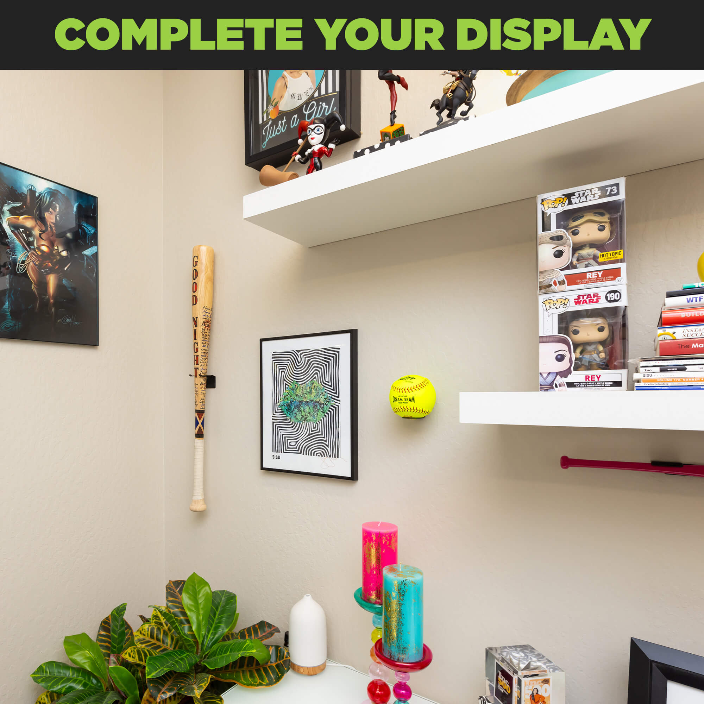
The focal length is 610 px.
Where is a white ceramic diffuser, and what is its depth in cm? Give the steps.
Position in the image: (307, 636)
Opposite edges: (306, 594), (308, 673)
Apparent size = √((308 − 306)² + (673 − 594)²) = 79 px
Real size ≈ 17.1 cm
Distance = focal length × real size / apparent size = 610 × 17.1 / 79 = 132.0 cm
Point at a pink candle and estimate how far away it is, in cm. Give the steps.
Position in the image: (377, 557)
Opposite edges: (370, 602), (382, 521)
Apparent size = √((382 − 370)² + (602 − 521)²) = 82 px
Real size ≈ 15.5 cm
Distance = focal length × real size / apparent size = 610 × 15.5 / 82 = 115.3 cm
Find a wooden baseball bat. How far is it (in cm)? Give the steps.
Position in the image: (201, 354)
Opposite edges: (197, 510), (203, 244)
Apparent size = √((203 − 197)² + (510 − 244)²) = 266 px
Real size ≈ 69.7 cm
Distance = focal length × real size / apparent size = 610 × 69.7 / 266 = 159.8 cm
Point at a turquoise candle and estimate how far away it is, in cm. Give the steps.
Position in the image: (402, 613)
Opposite edges: (402, 564), (403, 661)
Apparent size = √((403 − 402)² + (661 − 564)²) = 97 px
Real size ≈ 16.7 cm
Distance = focal length × real size / apparent size = 610 × 16.7 / 97 = 105.0 cm
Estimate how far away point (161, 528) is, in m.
1.740
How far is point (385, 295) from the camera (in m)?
1.343
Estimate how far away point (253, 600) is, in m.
1.524
